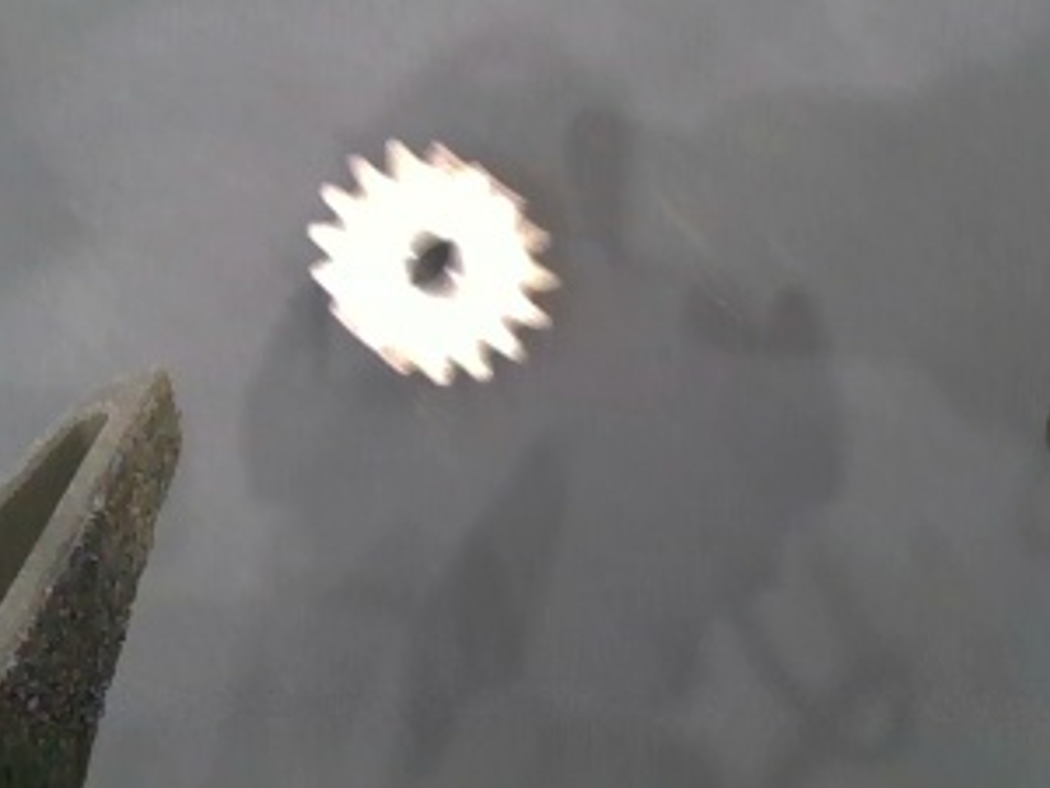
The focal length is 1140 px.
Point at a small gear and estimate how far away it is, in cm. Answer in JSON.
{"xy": [428, 271], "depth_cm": 23.2}
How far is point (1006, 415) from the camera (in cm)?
25.1
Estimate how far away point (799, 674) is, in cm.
27.0
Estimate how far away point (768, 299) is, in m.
0.25
